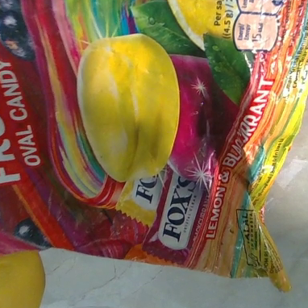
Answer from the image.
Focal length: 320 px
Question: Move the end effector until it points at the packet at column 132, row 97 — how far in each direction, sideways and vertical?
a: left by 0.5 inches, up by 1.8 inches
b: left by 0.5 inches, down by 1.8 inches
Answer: a

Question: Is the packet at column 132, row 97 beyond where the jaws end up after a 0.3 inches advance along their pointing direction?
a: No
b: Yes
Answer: b

